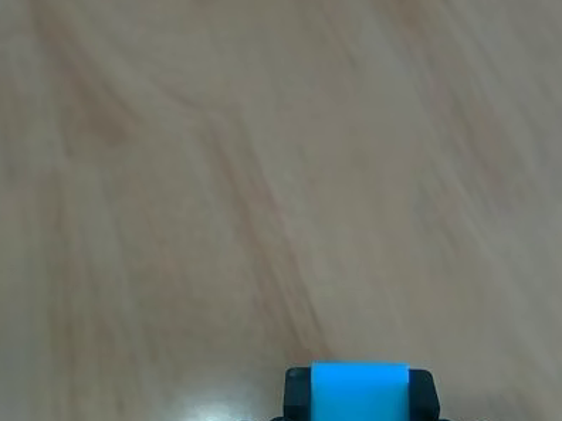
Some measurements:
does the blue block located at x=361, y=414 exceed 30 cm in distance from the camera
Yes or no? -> no
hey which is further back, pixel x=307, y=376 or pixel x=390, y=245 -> pixel x=390, y=245
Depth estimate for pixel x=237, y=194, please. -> 23.2 cm
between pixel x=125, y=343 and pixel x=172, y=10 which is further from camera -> pixel x=172, y=10
